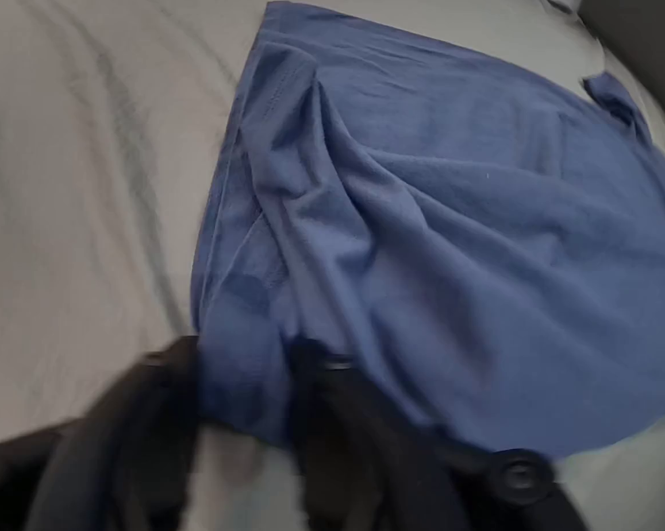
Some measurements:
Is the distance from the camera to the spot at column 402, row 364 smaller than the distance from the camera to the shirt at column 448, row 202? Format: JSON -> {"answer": true}
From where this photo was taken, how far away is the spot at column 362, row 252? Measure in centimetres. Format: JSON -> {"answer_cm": 16.1}
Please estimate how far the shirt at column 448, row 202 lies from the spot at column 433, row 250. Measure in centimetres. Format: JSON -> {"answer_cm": 4.3}
